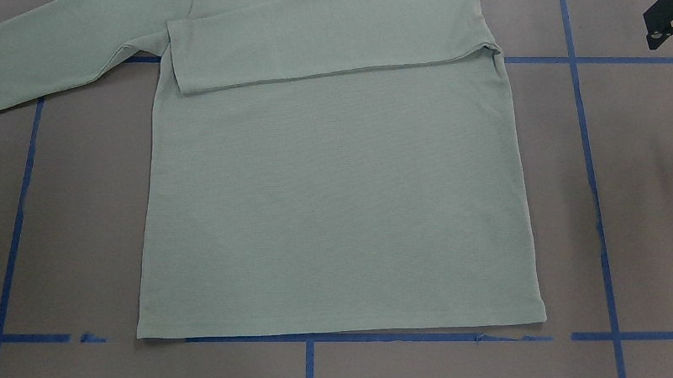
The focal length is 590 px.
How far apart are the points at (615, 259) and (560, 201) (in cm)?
10.3
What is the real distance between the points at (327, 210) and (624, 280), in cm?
41.0
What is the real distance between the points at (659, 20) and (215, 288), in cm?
63.1
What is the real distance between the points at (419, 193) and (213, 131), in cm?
30.9
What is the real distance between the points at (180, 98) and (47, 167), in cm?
20.7
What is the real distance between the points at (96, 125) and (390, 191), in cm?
43.7
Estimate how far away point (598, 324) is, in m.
0.766
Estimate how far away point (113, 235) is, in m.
0.799
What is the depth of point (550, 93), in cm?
88.7
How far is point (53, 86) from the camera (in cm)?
86.9
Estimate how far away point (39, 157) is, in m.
0.838
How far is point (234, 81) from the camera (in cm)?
88.1
